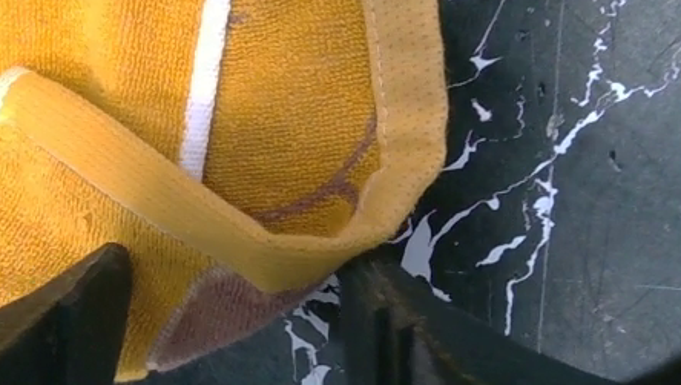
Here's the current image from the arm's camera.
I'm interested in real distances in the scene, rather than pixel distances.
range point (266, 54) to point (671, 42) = 0.083 metres
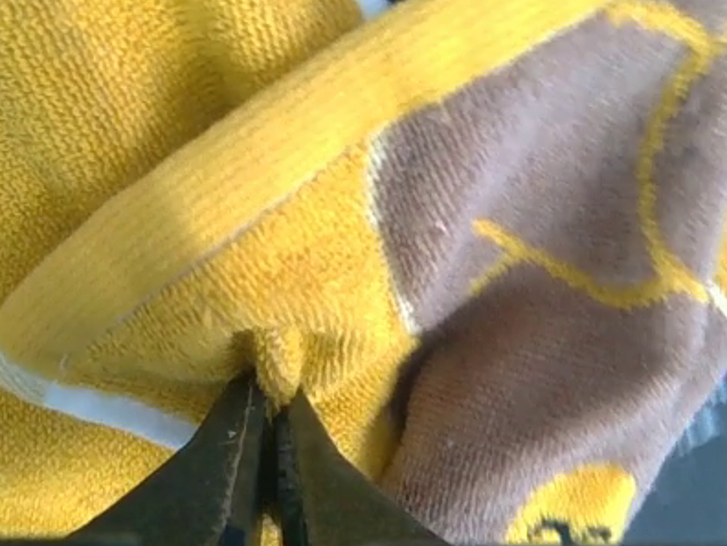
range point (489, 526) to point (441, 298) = 0.046 metres
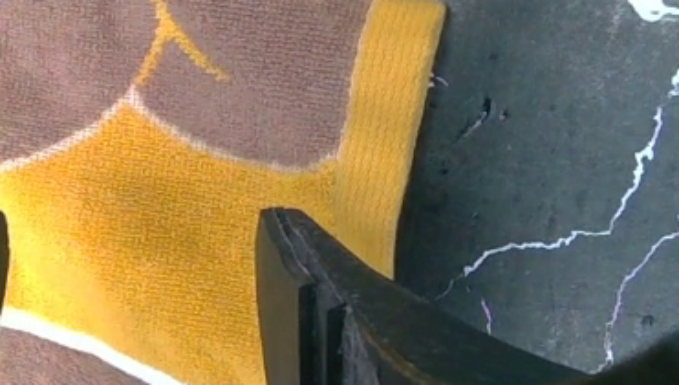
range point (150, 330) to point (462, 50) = 0.103 metres
